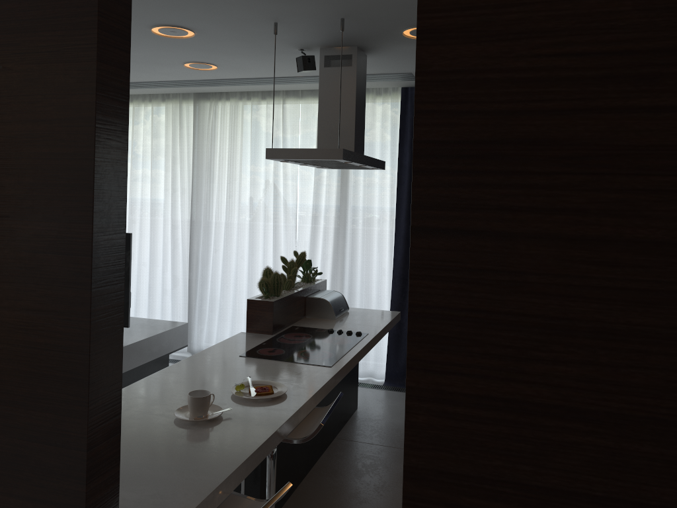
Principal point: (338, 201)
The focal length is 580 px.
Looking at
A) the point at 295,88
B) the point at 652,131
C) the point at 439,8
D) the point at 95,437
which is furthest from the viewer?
the point at 295,88

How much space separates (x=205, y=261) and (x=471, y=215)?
490 centimetres

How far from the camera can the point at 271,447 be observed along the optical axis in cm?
206

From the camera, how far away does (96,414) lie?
1.22 m

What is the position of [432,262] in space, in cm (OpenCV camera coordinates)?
(16, 10, 100)

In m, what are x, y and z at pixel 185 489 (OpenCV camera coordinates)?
(-0.44, 0.82, 1.67)

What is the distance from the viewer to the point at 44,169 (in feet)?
4.04

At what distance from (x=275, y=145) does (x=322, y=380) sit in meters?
3.03

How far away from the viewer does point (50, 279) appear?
1.23m

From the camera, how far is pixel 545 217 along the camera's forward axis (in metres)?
0.94

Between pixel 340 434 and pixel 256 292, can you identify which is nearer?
pixel 340 434

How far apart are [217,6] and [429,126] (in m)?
2.28

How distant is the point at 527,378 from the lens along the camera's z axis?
0.95 m

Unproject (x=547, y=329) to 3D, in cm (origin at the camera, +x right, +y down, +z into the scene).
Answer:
(34, 21, 94)

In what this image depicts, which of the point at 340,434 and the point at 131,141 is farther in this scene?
the point at 131,141

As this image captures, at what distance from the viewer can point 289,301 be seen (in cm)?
376

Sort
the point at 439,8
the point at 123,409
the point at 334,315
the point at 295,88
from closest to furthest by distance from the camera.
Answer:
1. the point at 439,8
2. the point at 123,409
3. the point at 334,315
4. the point at 295,88

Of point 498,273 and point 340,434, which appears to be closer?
point 498,273

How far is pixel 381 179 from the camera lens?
5103 millimetres

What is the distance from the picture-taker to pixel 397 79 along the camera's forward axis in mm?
4638

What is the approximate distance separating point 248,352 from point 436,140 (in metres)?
2.39

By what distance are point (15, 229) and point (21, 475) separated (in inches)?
20.7

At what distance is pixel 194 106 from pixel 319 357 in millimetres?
3392
